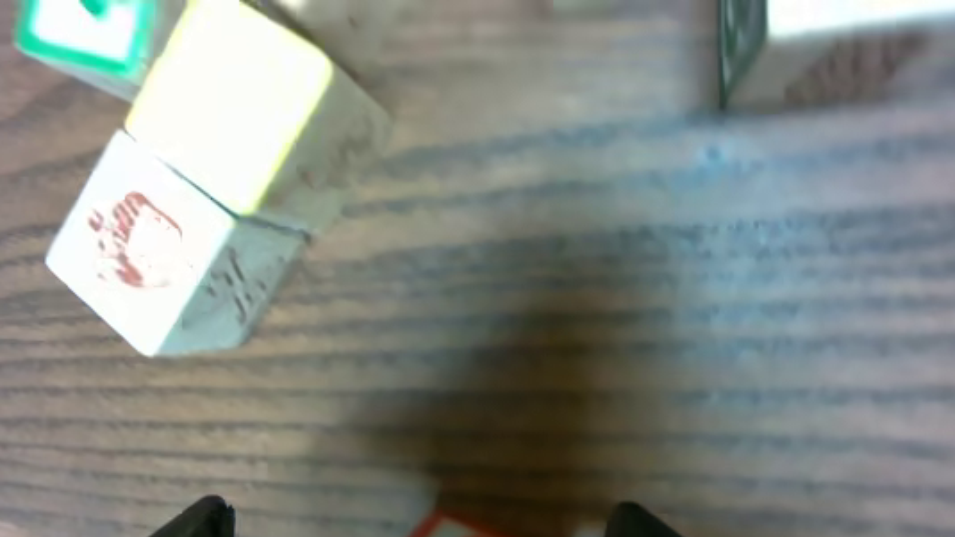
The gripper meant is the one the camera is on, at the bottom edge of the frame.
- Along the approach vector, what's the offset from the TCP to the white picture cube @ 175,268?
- It's 2.5 cm.
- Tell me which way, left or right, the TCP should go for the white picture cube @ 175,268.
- Easy: left.
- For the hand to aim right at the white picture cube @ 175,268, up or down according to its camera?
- Move the hand up.
